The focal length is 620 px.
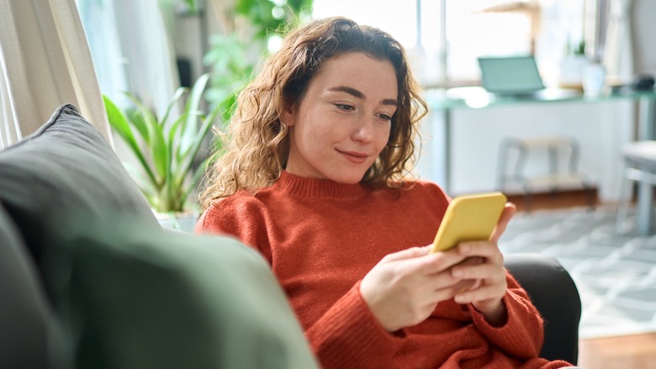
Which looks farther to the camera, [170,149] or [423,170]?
[423,170]

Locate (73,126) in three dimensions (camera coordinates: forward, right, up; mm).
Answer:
(830, -341, 77)

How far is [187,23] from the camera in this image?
13.4ft

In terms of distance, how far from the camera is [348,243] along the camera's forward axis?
1.10m

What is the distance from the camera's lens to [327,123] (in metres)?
1.12

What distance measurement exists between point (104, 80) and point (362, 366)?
225 centimetres

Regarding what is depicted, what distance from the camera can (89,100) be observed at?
4.09 ft

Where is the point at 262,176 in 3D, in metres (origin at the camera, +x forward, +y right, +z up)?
(1.25, -0.13, 0.02)

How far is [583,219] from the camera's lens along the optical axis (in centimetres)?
412

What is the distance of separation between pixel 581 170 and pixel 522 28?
47.3 inches

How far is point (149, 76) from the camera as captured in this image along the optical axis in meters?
2.97

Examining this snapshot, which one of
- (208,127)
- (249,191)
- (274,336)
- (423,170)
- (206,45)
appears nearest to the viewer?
(274,336)

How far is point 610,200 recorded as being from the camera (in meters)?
4.69

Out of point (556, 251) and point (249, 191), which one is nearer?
point (249, 191)

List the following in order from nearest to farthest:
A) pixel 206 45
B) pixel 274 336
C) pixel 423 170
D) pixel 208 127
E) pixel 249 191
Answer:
pixel 274 336
pixel 249 191
pixel 208 127
pixel 423 170
pixel 206 45

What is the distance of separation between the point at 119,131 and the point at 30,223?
1186 millimetres

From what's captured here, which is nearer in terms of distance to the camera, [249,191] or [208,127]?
[249,191]

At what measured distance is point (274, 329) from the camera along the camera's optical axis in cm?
45

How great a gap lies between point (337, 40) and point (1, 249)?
31.0 inches

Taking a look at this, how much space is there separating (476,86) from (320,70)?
3.96m

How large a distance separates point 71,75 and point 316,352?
2.53 feet

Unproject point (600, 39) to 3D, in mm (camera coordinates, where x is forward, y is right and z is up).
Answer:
(4953, 2178, 1161)

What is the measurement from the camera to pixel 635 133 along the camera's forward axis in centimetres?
477
